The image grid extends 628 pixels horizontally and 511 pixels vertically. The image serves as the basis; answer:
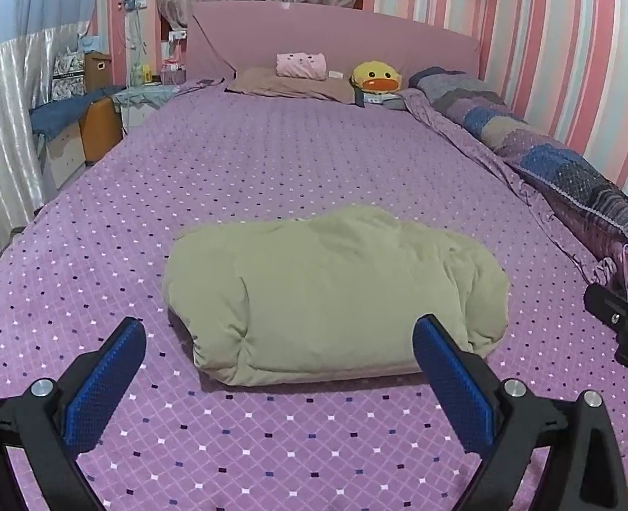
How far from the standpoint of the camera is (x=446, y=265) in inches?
15.89

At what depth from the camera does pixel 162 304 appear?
44.9cm

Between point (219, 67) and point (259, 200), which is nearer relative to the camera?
point (259, 200)

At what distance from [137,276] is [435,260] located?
1.494 feet

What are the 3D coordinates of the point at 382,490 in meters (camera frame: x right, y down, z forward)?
(0.083, 0.256, 0.285)

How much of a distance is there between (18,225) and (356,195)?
1.684 meters

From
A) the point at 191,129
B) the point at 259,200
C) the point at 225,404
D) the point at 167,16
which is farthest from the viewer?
the point at 167,16

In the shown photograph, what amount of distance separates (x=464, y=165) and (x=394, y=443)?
1017 mm

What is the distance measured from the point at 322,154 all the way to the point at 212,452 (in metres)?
0.856

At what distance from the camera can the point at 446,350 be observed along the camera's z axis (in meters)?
0.093

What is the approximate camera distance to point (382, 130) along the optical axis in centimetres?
125.2

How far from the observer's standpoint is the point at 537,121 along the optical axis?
1.341m

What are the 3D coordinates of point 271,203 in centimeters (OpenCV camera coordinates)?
(-9.3, -11.3, 70.7)

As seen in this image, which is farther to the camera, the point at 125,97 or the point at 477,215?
the point at 125,97

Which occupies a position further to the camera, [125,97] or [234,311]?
[125,97]

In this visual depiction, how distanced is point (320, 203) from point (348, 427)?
19.82 inches

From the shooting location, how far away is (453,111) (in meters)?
1.380

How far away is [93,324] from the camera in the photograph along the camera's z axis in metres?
0.392

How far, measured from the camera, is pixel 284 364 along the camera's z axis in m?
0.328

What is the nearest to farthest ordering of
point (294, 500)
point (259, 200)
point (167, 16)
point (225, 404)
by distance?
point (294, 500) → point (225, 404) → point (259, 200) → point (167, 16)

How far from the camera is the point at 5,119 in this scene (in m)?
0.928

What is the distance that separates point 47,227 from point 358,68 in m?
1.779

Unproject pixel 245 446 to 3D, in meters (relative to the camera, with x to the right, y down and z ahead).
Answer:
(-0.068, 0.212, 0.312)
